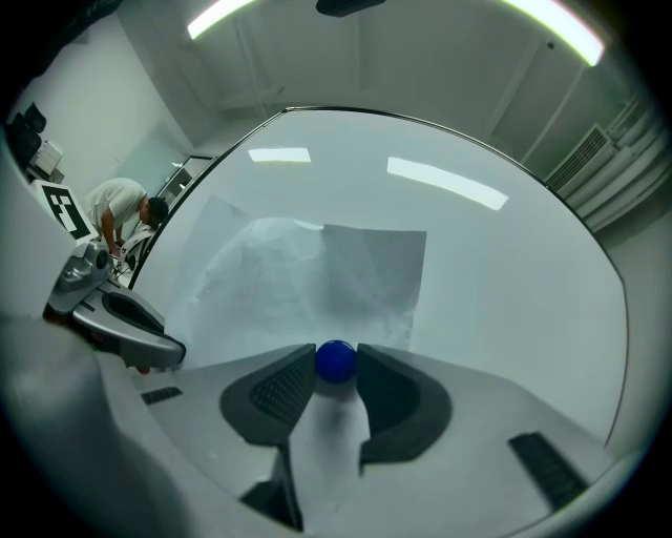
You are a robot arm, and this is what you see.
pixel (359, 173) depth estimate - 17 centimeters
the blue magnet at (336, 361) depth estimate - 11 centimeters
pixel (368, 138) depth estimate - 20 centimeters
